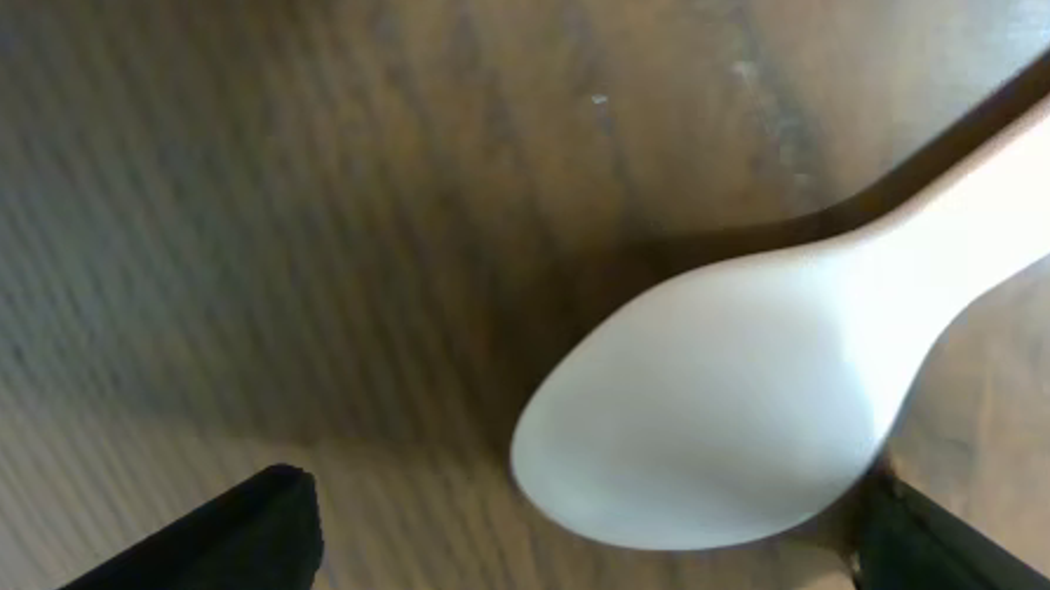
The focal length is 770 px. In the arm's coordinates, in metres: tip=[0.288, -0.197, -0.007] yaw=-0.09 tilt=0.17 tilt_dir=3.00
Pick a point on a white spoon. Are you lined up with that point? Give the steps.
White spoon: at (703, 424)
Spot straight below the gripper: (591, 500)
Gap right in the image ~ 0.014 m
Gap up in the image ~ 0.014 m
Image right, in the arm's axes = (cos(yaw), sin(yaw)) = (cos(-0.09), sin(-0.09)) = (0.996, -0.090)
Image up, in the arm's axes = (-sin(yaw), cos(yaw)) = (0.090, 0.996)
Move = gap right * image right + gap up * image up = 0.014 * (0.996, -0.090) + 0.014 * (0.090, 0.996) = (0.015, 0.013) m
Target = tip + move = (0.288, -0.197) + (0.015, 0.013) = (0.303, -0.184) m
Length of the move = sqrt(0.015**2 + 0.013**2) = 0.01985 m
Lined up (within 0.02 m)? 0.01985 < 0.02, so yes
